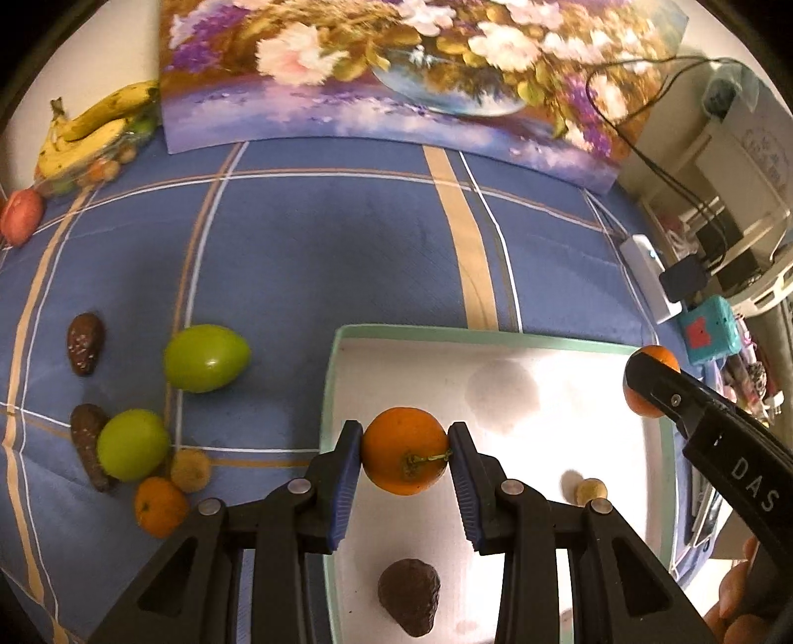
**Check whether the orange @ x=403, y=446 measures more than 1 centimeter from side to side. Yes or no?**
Yes

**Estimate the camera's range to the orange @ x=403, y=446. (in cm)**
9.9 centimeters

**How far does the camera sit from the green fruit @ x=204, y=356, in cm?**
13.6 centimeters

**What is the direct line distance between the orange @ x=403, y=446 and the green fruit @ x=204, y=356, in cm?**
11.4 centimeters

